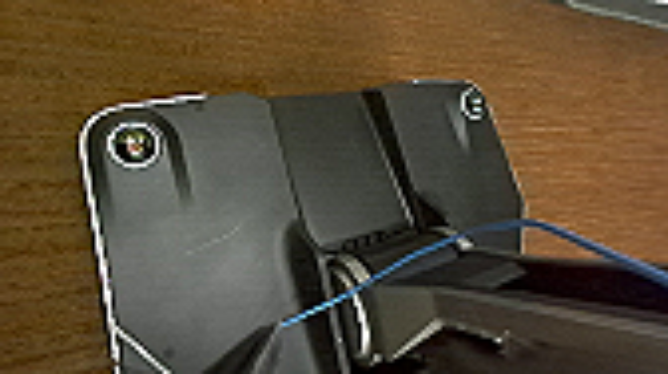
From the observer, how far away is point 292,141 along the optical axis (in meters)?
0.54

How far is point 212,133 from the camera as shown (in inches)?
17.80

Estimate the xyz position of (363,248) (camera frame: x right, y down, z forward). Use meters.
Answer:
(0.038, 0.078, 0.458)

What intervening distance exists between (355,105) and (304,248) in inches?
10.95

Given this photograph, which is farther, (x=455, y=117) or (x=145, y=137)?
(x=455, y=117)

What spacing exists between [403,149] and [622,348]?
0.40m

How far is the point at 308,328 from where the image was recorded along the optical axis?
425 mm

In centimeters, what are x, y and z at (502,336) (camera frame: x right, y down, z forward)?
(12.0, 10.5, 25.5)

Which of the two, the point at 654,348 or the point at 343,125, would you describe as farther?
the point at 343,125

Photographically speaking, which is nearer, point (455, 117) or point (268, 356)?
point (268, 356)

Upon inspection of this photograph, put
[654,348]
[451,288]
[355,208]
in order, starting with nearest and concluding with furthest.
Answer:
1. [654,348]
2. [451,288]
3. [355,208]

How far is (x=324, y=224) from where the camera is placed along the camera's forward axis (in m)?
0.51

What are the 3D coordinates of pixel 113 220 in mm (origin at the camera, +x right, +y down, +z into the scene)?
(-235, 36, 385)

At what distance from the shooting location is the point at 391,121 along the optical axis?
571 millimetres

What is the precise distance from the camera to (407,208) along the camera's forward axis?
0.56 meters

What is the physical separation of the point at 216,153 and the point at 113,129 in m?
0.11

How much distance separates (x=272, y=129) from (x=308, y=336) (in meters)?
0.27

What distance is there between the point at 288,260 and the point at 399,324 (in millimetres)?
157

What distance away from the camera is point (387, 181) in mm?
574

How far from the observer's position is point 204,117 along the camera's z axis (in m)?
0.45

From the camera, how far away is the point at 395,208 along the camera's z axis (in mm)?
564

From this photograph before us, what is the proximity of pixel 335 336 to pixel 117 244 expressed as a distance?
0.26 metres

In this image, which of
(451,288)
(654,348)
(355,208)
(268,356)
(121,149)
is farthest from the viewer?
(355,208)
